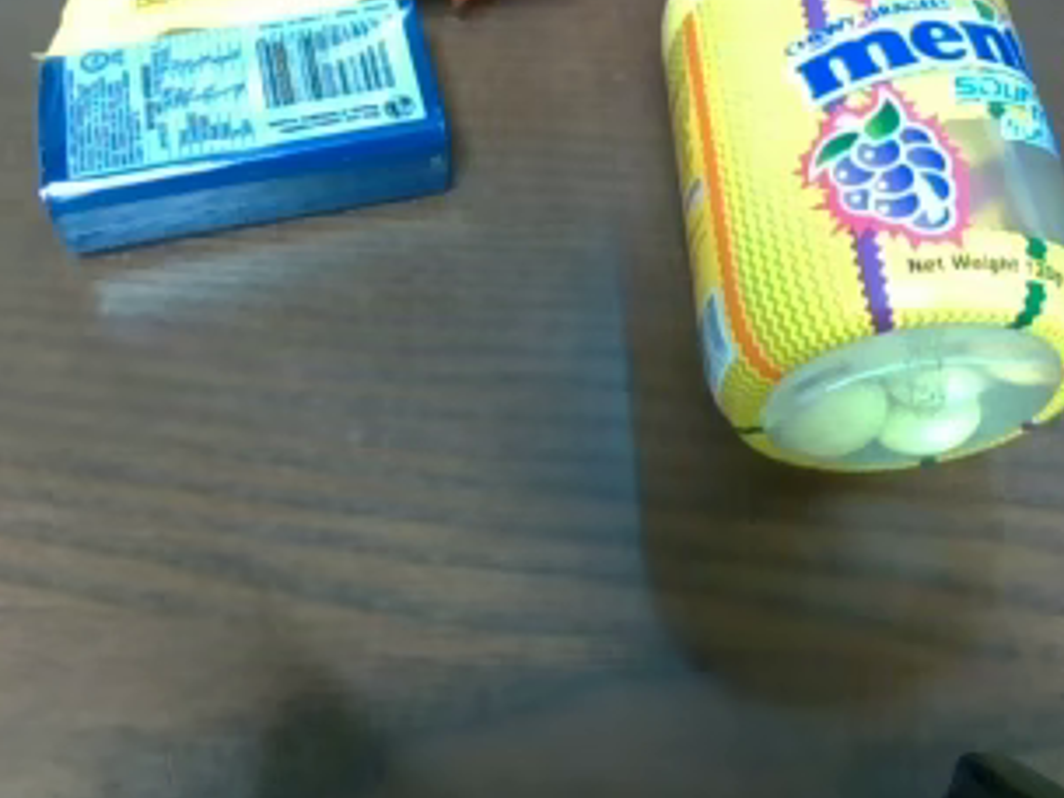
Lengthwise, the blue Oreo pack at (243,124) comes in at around 7.6 cm.
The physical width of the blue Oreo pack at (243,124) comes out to 3.9 cm.
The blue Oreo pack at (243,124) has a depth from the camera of 21.4 cm.
